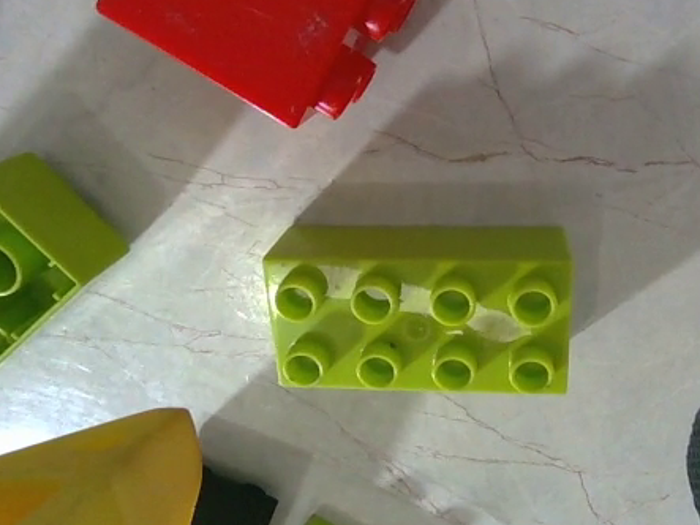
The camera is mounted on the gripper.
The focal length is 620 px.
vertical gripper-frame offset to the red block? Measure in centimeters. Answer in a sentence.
Nudge it 5.5 centimetres up.
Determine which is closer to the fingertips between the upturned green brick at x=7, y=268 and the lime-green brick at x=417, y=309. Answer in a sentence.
It would be the lime-green brick.
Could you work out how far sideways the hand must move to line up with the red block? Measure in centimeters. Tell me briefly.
3.2 centimetres left to line up with the red block.
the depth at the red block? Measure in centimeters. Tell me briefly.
10.0 centimetres.
